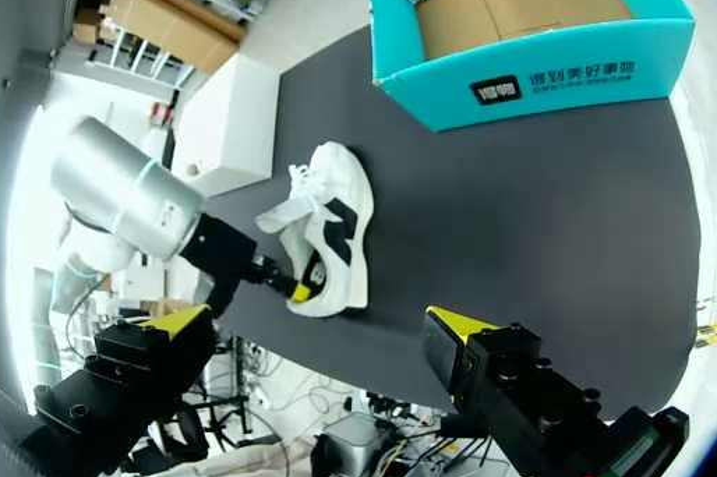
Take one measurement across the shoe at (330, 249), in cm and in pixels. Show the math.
Actual size ≈ 24.6 cm
Endpoints: (299, 166), (352, 307)
Apparent size = sqrt((352 - 299)^2 + (307 - 166)^2) = 151 px
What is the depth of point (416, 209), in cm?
42.0
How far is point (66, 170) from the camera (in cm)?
21.9
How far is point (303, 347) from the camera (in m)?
0.536
